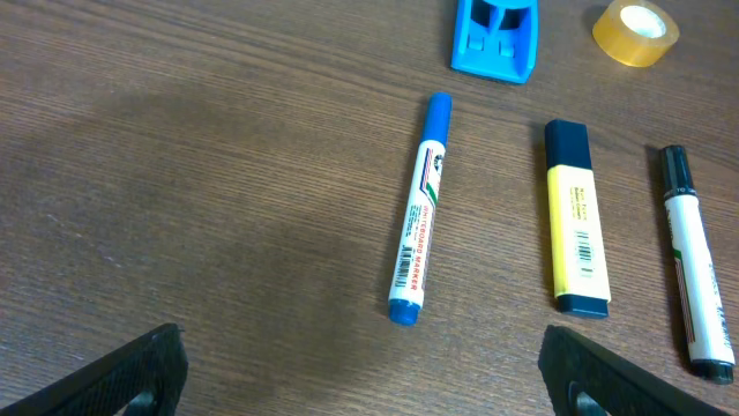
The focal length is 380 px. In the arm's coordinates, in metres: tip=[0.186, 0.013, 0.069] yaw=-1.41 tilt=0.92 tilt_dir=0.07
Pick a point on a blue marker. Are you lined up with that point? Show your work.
Blue marker: pixel (419, 208)
Spot straight below the gripper: (343, 369)
Gap right in the picture ≈ 0.035 m
Gap up in the picture ≈ 0.074 m
Picture right, in the arm's axes = (cos(yaw), sin(yaw)) = (cos(-1.41), sin(-1.41)) = (0.160, -0.987)
Picture up, in the arm's axes = (-sin(yaw), cos(yaw)) = (0.987, 0.160)
Move = gap right × picture right + gap up × picture up = 0.035 × (0.160, -0.987) + 0.074 × (0.987, 0.160) = (0.079, -0.023) m
New position = tip + move = (0.186, 0.013) + (0.079, -0.023) = (0.265, -0.010) m
Distance to move = √(0.079² + (-0.023)²) = 0.082 m
Lined up (within 0.02 m)? 0.082 ≥ 0.02, so no
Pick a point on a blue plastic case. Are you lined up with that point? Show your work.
Blue plastic case: pixel (497, 35)
Spot straight below the gripper: (343, 369)
Gap right in the picture ≈ 0.102 m
Gap up in the picture ≈ 0.222 m
Picture right, in the arm's axes = (cos(yaw), sin(yaw)) = (cos(-1.41), sin(-1.41)) = (0.160, -0.987)
Picture up, in the arm's axes = (-sin(yaw), cos(yaw)) = (0.987, 0.160)
Move = gap right × picture right + gap up × picture up = 0.102 × (0.160, -0.987) + 0.222 × (0.987, 0.160) = (0.235, -0.065) m
New position = tip + move = (0.186, 0.013) + (0.235, -0.065) = (0.421, -0.052) m
Distance to move = √(0.235² + (-0.065)²) = 0.244 m
Lined up (within 0.02 m)? 0.244 ≥ 0.02, so no
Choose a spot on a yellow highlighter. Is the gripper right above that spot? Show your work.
Yellow highlighter: pixel (575, 220)
Spot straight below the gripper: (343, 369)
Gap right in the picture ≈ 0.119 m
Gap up in the picture ≈ 0.074 m
Picture right, in the arm's axes = (cos(yaw), sin(yaw)) = (cos(-1.41), sin(-1.41)) = (0.160, -0.987)
Picture up, in the arm's axes = (-sin(yaw), cos(yaw)) = (0.987, 0.160)
Move = gap right × picture right + gap up × picture up = 0.119 × (0.160, -0.987) + 0.074 × (0.987, 0.160) = (0.092, -0.106) m
New position = tip + move = (0.186, 0.013) + (0.092, -0.106) = (0.278, -0.093) m
Distance to move = √(0.092² + (-0.106)²) = 0.140 m
Lined up (within 0.02 m)? 0.140 ≥ 0.02, so no
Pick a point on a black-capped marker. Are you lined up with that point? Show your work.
Black-capped marker: pixel (691, 272)
Spot straight below the gripper: (343, 369)
Gap right in the picture ≈ 0.181 m
Gap up in the picture ≈ 0.049 m
Picture right, in the arm's axes = (cos(yaw), sin(yaw)) = (cos(-1.41), sin(-1.41)) = (0.160, -0.987)
Picture up, in the arm's axes = (-sin(yaw), cos(yaw)) = (0.987, 0.160)
Move = gap right × picture right + gap up × picture up = 0.181 × (0.160, -0.987) + 0.049 × (0.987, 0.160) = (0.077, -0.171) m
New position = tip + move = (0.186, 0.013) + (0.077, -0.171) = (0.263, -0.158) m
Distance to move = √(0.077² + (-0.171)²) = 0.188 m
Lined up (within 0.02 m)? 0.188 ≥ 0.02, so no
